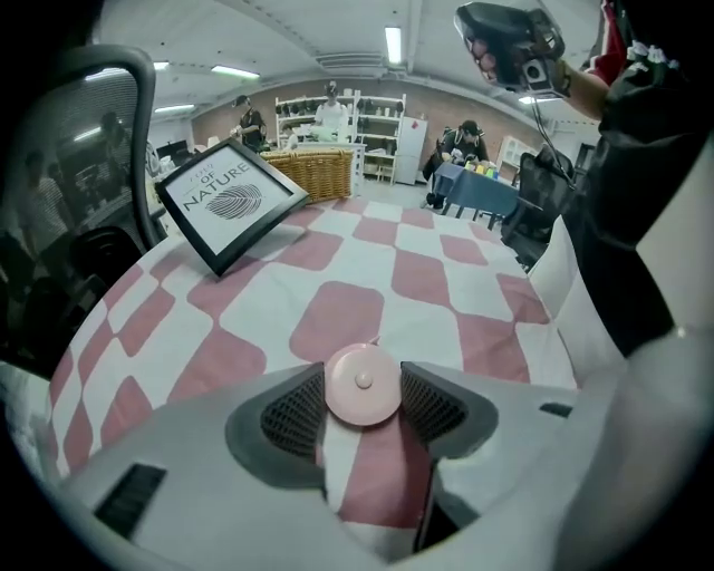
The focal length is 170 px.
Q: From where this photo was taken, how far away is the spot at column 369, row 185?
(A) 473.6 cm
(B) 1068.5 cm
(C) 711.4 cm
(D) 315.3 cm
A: (D)
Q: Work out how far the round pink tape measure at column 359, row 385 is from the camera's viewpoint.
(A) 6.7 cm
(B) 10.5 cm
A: (B)
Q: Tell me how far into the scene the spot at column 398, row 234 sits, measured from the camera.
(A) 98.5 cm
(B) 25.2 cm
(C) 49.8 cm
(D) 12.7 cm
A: (B)
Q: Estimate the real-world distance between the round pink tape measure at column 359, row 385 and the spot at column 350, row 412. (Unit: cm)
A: 2.0 cm
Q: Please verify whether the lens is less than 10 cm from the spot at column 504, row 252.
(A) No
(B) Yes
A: (A)
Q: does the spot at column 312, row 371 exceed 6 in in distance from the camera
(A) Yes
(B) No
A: (B)
